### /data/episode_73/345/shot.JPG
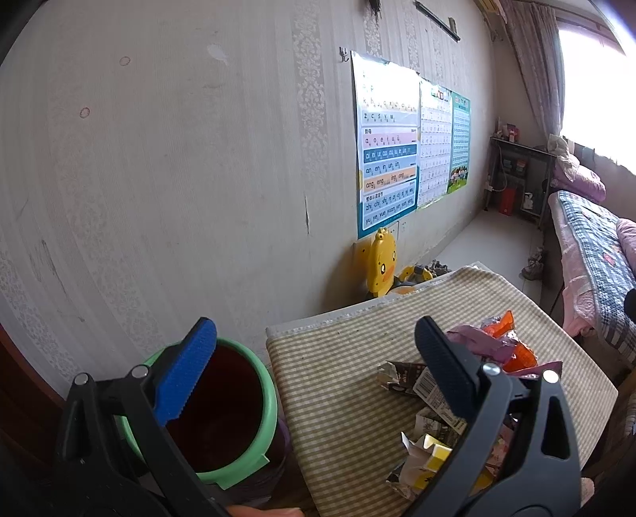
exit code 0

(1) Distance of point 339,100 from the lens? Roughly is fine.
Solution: Approximately 21 inches.
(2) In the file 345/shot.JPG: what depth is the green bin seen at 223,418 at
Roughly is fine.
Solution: Approximately 15 inches.
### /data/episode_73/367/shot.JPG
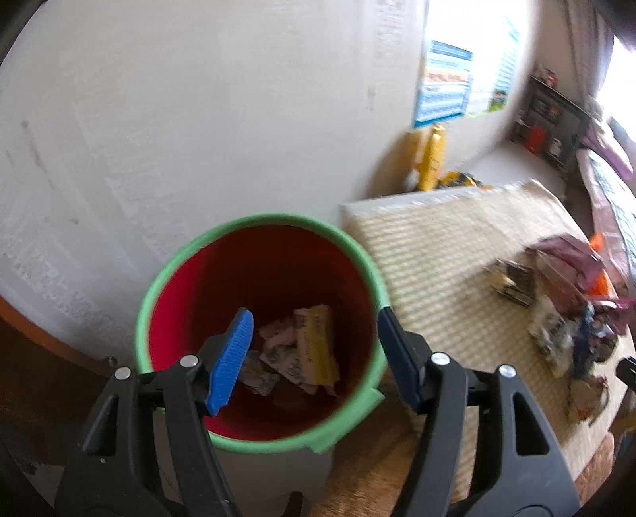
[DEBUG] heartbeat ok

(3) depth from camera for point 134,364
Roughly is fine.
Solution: Approximately 19 inches.
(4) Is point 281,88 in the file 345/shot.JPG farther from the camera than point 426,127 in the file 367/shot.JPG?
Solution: No.
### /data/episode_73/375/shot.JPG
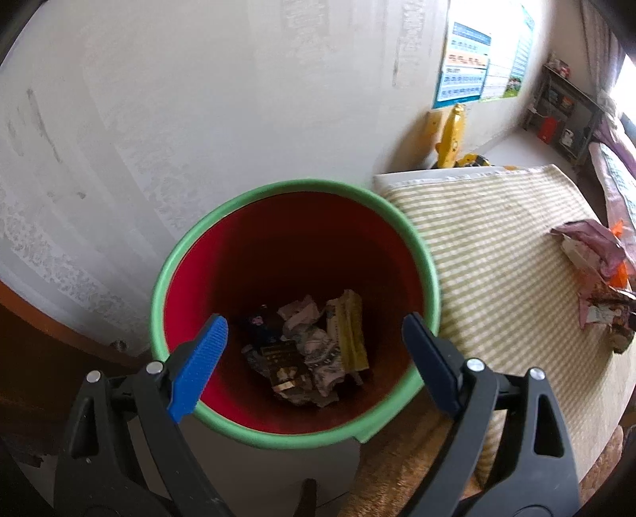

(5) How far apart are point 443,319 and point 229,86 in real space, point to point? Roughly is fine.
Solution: Approximately 14 inches.
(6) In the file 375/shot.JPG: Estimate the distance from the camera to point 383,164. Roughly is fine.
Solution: Approximately 24 inches.
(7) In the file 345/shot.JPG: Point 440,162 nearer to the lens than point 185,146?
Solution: No.
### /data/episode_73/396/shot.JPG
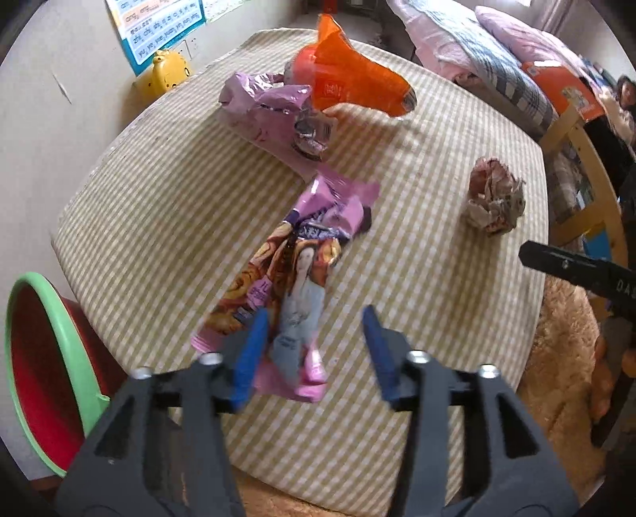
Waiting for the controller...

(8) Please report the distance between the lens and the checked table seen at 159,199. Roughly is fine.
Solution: Approximately 7 inches.
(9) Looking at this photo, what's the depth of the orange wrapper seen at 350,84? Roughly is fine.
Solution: Approximately 7 inches.
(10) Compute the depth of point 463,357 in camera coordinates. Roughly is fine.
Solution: Approximately 6 inches.
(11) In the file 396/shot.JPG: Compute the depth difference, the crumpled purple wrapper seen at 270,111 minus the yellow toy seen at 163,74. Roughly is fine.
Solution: Approximately -10 inches.
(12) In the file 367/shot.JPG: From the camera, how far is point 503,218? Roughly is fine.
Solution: Approximately 12 inches.
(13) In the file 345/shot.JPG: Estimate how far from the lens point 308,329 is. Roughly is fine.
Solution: Approximately 16 inches.
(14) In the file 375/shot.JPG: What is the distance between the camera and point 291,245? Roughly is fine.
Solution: Approximately 12 inches.
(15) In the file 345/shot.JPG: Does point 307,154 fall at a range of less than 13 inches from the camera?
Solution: No.
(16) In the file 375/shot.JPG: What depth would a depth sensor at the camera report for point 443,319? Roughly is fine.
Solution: Approximately 8 inches.
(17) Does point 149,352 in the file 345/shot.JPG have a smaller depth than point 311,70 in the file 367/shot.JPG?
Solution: No.
